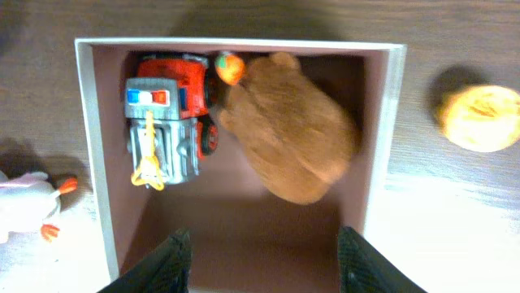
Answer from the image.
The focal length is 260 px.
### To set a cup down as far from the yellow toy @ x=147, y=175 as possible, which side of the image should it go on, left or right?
Right.

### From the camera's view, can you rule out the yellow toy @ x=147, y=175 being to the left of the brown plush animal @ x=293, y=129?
No.

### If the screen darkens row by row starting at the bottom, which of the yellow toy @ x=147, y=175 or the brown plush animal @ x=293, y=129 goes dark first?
The yellow toy.

